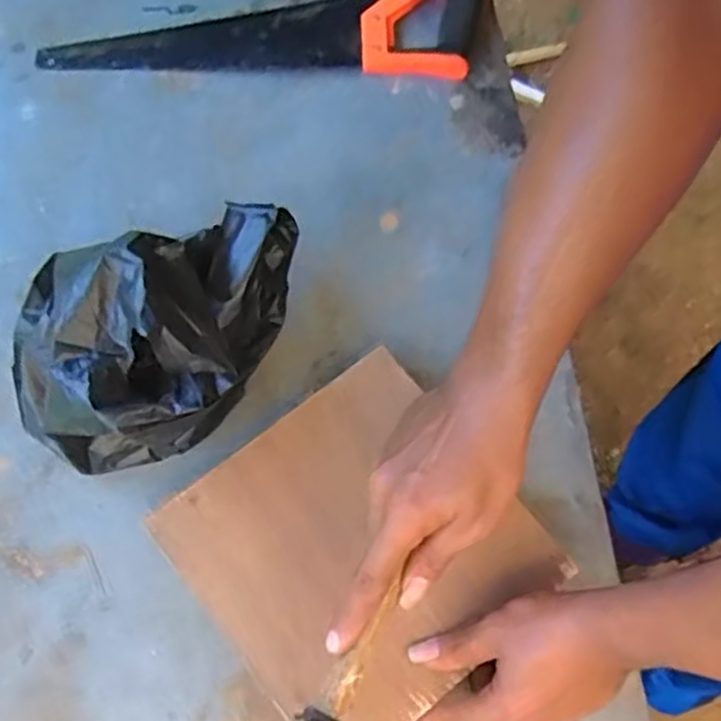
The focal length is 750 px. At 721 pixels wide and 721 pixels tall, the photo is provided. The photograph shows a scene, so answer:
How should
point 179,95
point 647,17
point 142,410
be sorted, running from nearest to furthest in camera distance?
point 647,17 < point 142,410 < point 179,95

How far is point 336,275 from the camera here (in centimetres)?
65.3

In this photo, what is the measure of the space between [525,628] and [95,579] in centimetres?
30.6

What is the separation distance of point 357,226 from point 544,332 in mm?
303

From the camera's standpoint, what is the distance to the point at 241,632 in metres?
0.50

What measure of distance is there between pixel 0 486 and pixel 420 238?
39.8 centimetres

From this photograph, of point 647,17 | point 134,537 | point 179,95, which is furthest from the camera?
point 179,95

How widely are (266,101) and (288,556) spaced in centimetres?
44.1

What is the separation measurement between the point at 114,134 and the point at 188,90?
0.273ft

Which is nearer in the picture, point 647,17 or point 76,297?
point 647,17

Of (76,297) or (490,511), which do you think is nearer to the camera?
(490,511)

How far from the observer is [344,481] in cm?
53.5

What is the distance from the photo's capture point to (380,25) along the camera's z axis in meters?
0.74

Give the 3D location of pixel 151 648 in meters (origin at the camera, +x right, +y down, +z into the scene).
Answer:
(-0.148, 0.205, 0.522)

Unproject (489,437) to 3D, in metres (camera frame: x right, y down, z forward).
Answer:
(0.072, 0.044, 0.415)

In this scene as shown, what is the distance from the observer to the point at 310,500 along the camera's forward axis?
53.0 cm

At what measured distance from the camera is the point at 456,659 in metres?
0.48

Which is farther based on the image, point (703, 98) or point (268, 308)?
point (268, 308)

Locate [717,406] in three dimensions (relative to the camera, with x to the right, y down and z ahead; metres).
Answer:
(0.402, 0.053, 0.835)

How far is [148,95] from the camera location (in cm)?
72.6

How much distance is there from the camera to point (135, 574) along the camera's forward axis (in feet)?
1.77

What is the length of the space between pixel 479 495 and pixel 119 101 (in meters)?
0.53

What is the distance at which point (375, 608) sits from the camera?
1.377ft
